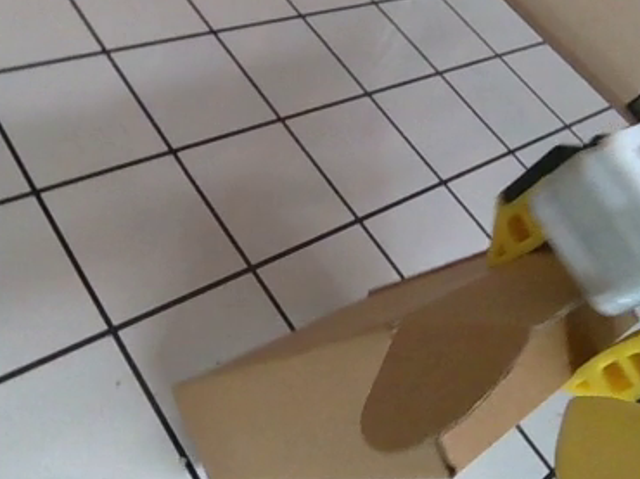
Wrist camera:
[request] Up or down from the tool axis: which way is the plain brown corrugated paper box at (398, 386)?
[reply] To aim directly at the plain brown corrugated paper box at (398, 386), the end effector must shift, in its own frame, down.
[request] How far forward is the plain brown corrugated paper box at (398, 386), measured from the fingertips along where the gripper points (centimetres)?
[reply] About 10 centimetres.
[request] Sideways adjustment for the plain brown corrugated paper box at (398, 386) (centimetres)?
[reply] Roughly 5 centimetres right for the plain brown corrugated paper box at (398, 386).
